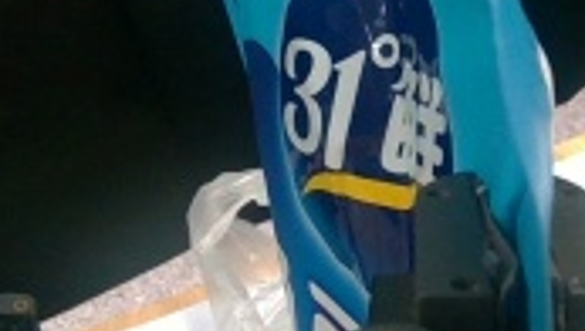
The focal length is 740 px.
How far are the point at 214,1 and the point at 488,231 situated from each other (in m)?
1.069

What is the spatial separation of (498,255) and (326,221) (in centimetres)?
7.9

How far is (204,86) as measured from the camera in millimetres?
1171

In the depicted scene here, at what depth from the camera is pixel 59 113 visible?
1123 millimetres

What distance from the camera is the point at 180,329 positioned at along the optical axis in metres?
0.413

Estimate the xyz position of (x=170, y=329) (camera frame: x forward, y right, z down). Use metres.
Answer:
(0.416, -0.064, 0.089)

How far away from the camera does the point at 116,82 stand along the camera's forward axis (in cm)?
113.2

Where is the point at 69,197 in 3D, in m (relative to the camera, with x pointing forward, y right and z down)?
(1.182, -0.325, 0.050)

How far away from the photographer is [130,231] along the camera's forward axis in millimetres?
1240

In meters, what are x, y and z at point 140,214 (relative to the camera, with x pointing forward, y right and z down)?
(1.233, -0.233, 0.079)

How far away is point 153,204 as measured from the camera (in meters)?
1.235

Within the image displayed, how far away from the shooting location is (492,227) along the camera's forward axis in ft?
0.291

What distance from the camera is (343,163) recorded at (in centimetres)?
14.8

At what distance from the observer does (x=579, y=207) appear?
9.1 cm
